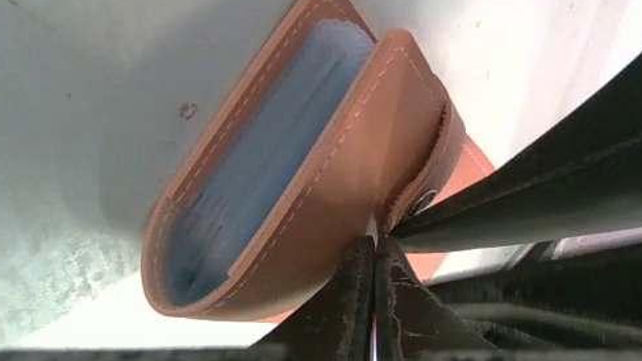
Are you pointing at the brown card holder @ 394,158 closely enough that the miss is under 2 in? Write 1 for yes and 0 for no. -> 1
